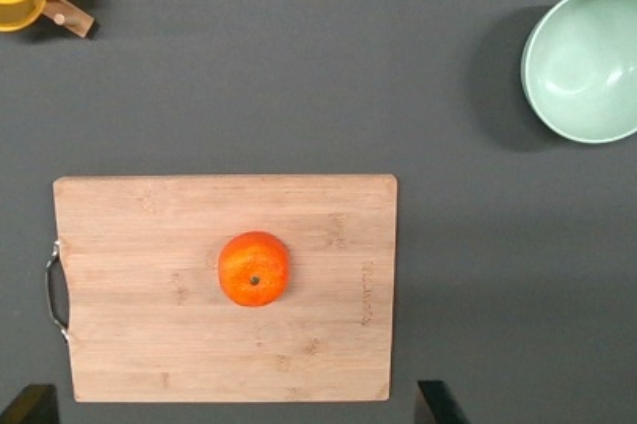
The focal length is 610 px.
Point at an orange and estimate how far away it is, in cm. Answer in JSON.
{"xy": [253, 263], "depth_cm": 54.1}
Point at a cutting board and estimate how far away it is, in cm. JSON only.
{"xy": [156, 335], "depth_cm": 61.9}
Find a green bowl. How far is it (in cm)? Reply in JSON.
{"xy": [603, 55], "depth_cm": 55.9}
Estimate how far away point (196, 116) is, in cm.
58.4
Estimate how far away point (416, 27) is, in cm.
56.5
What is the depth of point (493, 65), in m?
0.572
